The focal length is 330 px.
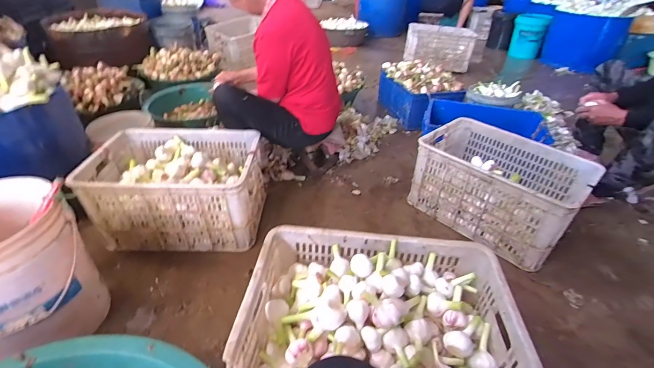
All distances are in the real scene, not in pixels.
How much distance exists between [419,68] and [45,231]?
208.4 centimetres

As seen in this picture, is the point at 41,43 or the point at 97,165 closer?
the point at 97,165

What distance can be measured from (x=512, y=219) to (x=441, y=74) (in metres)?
1.323

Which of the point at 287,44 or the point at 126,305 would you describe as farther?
the point at 287,44

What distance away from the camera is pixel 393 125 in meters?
2.137

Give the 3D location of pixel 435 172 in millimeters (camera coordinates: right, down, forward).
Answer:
(415, -44, 1244)

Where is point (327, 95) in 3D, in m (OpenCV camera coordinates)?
(0.001, -0.382, 1.409)

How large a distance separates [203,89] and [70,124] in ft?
3.563

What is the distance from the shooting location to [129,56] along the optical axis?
93.81 inches

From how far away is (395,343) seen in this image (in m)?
0.622

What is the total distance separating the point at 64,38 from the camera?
2.035 metres

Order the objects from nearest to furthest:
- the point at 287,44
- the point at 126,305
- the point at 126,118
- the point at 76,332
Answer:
the point at 76,332 < the point at 126,305 < the point at 287,44 < the point at 126,118

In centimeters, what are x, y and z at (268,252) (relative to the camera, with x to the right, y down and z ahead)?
(-13.7, 16.0, 76.2)

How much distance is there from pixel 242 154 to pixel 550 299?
118.7 cm

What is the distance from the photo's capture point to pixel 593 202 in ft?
4.174

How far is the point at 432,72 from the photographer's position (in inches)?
84.19

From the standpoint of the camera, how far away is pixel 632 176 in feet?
3.600

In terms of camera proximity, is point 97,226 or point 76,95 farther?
point 76,95

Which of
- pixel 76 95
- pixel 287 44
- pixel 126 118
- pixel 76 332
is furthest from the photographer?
pixel 76 95

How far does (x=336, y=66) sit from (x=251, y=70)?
98.7cm

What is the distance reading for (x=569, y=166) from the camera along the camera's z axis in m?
1.126

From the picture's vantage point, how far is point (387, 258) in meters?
0.751

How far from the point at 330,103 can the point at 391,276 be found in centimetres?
92.6
